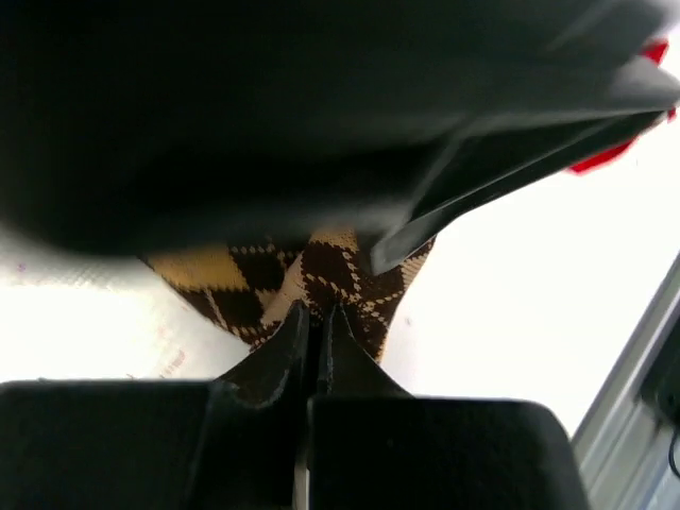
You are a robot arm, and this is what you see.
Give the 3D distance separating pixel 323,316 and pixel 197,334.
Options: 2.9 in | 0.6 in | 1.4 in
2.9 in
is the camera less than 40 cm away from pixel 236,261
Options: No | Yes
Yes
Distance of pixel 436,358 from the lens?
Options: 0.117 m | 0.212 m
0.212 m
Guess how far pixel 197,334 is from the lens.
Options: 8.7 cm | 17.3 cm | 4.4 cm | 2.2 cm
17.3 cm
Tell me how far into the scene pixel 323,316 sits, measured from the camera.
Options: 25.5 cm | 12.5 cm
12.5 cm
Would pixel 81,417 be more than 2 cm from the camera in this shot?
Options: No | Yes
Yes
